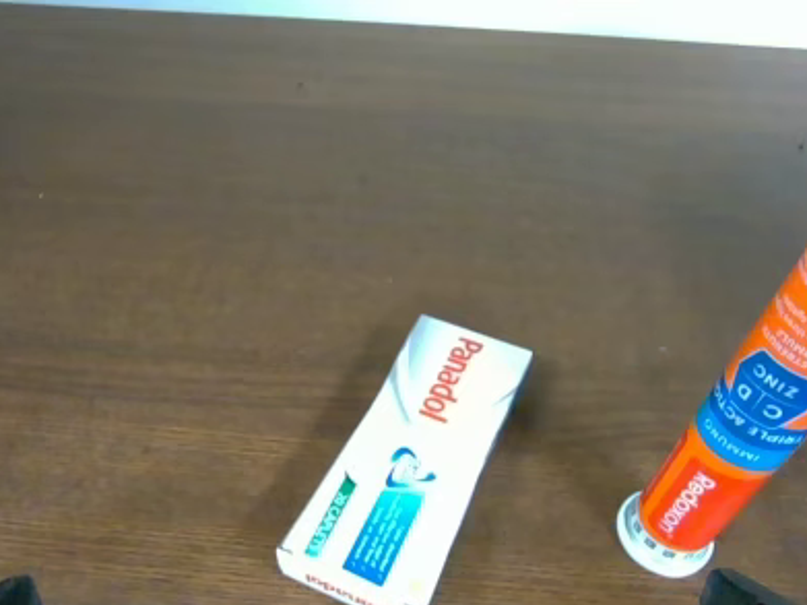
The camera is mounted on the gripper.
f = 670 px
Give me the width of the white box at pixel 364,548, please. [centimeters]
5
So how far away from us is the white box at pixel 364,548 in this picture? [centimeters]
21
